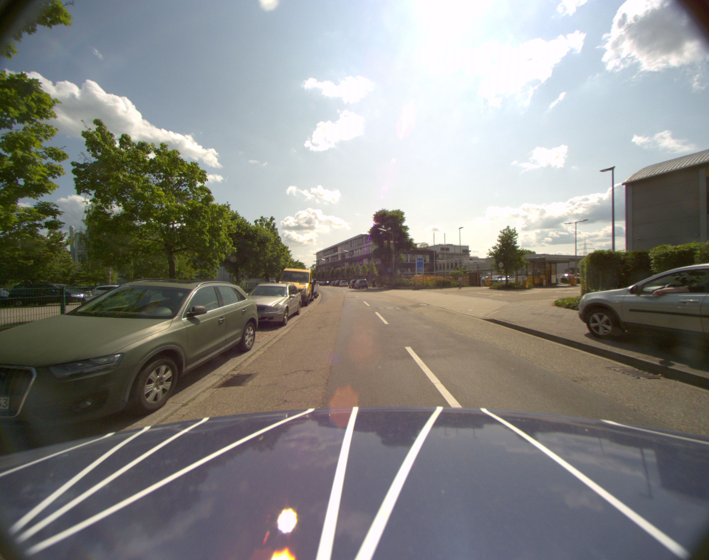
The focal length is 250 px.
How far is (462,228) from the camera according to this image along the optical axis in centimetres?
3491

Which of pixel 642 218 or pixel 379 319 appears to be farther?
pixel 642 218

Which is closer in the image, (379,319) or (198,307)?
(198,307)

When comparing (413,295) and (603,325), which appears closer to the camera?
(603,325)

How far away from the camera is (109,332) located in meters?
3.13

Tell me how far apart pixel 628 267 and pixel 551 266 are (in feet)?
81.1

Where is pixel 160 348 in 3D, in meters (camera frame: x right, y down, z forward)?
(-2.46, 0.83, 3.14)

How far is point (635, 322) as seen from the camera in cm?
471

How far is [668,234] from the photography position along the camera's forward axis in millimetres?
14381

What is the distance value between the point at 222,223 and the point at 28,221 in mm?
7171

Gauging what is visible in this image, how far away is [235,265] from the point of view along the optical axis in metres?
21.5

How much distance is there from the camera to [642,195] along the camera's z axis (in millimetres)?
15278

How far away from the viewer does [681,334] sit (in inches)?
160

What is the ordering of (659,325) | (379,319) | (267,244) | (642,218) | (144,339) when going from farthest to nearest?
1. (267,244)
2. (642,218)
3. (379,319)
4. (659,325)
5. (144,339)

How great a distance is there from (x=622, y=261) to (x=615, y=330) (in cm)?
821

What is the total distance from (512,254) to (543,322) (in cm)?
2273

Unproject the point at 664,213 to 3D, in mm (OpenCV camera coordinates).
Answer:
(17963, -4042, 14518)

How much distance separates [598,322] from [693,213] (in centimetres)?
1614

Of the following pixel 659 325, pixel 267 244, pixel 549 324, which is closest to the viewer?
pixel 659 325

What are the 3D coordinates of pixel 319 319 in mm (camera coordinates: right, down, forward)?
(-1560, 1604, 10792)

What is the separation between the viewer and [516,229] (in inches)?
1085

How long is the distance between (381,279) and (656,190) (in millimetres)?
32627

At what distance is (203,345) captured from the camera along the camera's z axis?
3.99 meters
